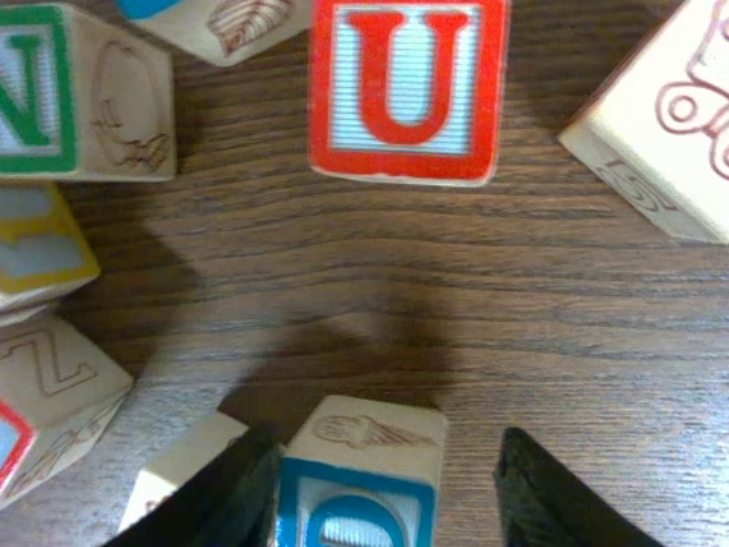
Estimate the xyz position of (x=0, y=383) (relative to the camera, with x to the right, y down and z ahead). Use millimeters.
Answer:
(-76, 23, 106)

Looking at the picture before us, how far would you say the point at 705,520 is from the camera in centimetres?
10.7

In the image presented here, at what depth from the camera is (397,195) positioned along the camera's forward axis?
11.2 cm

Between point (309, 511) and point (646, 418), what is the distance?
7.6 centimetres

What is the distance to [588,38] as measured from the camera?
9.9 cm

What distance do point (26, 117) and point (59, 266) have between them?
0.038m

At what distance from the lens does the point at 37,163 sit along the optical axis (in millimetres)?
94

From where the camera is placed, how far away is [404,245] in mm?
113

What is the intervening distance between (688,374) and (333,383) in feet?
0.263

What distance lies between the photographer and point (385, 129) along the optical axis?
0.259 feet

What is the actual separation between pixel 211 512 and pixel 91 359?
0.082 m

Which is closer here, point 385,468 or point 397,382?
point 385,468

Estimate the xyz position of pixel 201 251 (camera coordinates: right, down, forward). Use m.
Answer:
(-0.041, -0.005, 0.125)

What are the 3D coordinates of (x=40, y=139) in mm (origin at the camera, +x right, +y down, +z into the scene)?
(-60, -25, 93)

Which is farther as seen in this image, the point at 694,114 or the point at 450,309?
the point at 450,309

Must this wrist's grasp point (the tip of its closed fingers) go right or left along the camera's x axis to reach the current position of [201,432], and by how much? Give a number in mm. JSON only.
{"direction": "left", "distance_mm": 42}

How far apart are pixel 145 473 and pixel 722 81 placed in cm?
12.2

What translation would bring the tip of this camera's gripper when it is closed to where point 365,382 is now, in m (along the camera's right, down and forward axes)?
(-0.003, -0.008, 0.025)

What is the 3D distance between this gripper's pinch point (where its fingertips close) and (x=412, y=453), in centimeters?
0.6

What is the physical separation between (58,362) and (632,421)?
13.5 centimetres

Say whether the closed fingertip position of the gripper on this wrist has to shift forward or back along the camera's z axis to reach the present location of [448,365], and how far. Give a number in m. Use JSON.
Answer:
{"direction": "forward", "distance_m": 0.020}

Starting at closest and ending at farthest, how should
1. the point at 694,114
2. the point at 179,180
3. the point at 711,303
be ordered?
the point at 694,114, the point at 711,303, the point at 179,180

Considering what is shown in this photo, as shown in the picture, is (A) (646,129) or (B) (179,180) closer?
(A) (646,129)

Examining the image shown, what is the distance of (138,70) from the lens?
106 mm

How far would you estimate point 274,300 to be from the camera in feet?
0.401

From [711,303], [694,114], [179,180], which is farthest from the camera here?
[179,180]

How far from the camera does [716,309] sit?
3.96 inches
